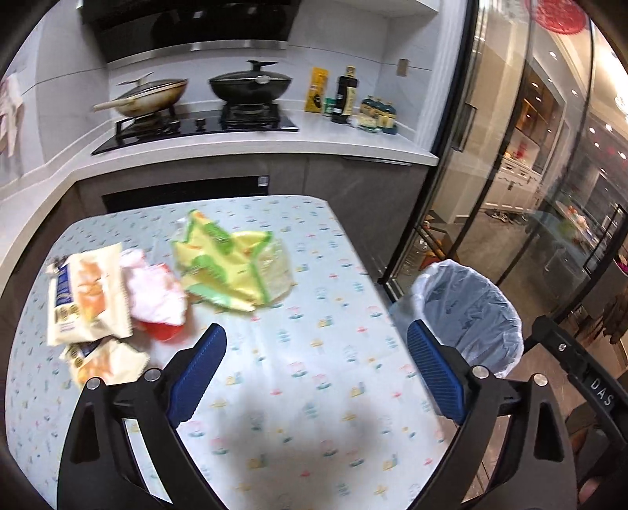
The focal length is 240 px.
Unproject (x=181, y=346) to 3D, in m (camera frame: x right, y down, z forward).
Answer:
(-0.164, 0.112, 0.248)

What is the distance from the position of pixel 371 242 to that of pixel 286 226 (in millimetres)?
714

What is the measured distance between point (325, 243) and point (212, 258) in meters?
0.20

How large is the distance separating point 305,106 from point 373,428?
1283mm

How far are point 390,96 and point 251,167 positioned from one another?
33.55 inches

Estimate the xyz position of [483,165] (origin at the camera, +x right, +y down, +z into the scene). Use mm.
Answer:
(618, -328, 685)

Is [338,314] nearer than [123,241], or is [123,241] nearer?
[338,314]

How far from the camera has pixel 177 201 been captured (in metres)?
0.68

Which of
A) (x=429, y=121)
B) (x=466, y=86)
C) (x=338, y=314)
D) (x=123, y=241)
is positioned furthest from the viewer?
(x=429, y=121)

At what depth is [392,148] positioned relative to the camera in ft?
2.54

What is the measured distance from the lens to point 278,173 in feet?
2.40

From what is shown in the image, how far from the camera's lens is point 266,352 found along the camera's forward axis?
10.36 inches

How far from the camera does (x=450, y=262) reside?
1.375ft

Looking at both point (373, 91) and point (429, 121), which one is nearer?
point (429, 121)

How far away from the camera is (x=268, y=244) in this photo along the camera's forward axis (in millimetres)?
283

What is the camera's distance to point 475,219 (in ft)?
2.52

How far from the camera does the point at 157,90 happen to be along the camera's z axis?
21.65 inches
